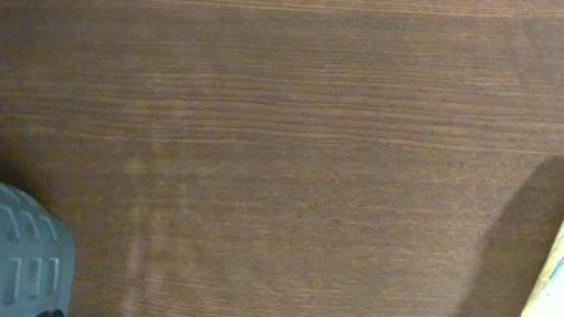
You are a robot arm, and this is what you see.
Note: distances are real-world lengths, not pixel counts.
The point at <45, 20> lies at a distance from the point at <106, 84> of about 3.0 in.
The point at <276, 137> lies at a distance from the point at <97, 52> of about 6.2 in.
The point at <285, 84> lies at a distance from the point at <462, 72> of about 5.3 in.
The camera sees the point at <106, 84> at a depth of 15.5 in.
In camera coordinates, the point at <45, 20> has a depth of 16.1 in.
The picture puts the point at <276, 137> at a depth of 14.7 in.
